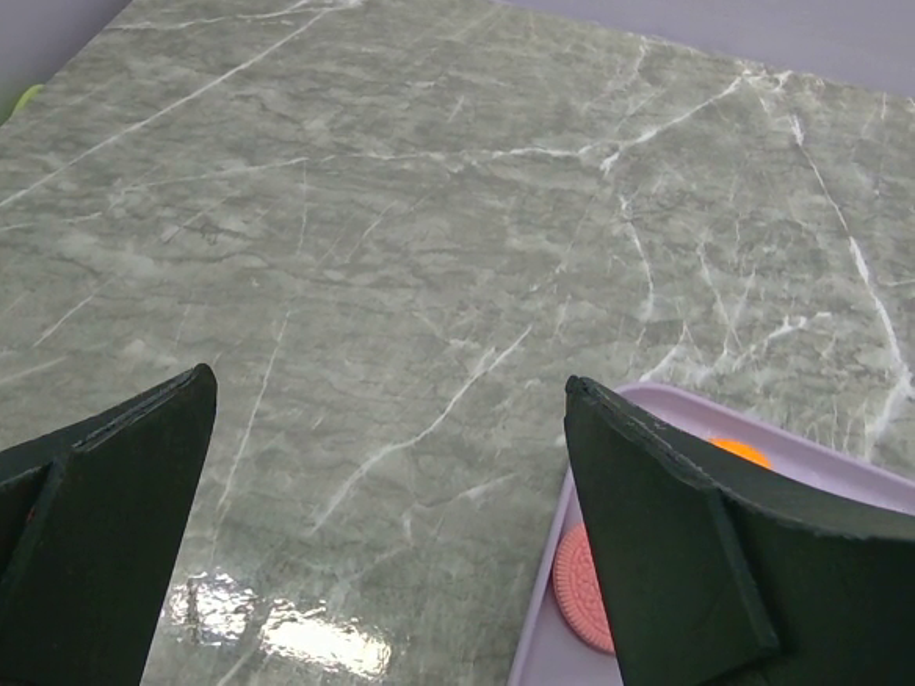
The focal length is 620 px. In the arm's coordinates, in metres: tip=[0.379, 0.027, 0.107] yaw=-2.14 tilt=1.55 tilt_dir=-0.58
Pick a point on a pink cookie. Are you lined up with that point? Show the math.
Pink cookie: at (578, 594)
Going straight down, the gripper lands at: (366, 519)
Error right in the picture ~ 0.072 m
Error up in the picture ~ -0.026 m
Picture right, in the arm's axes = (cos(yaw), sin(yaw)) = (cos(-2.14), sin(-2.14)) = (-0.539, -0.842)
Picture up, in the arm's axes = (-sin(yaw), cos(yaw)) = (0.842, -0.539)
Move = error right * picture right + error up * picture up = 0.072 * (-0.539, -0.842) + (-0.026) * (0.842, -0.539) = (-0.061, -0.047) m
Target = tip + move = (0.379, 0.027) + (-0.061, -0.047) = (0.318, -0.020) m
Length of the move = sqrt((-0.061)**2 + (-0.047)**2) = 0.077 m
Lined up (within 0.02 m)? 0.077 >= 0.02, so no
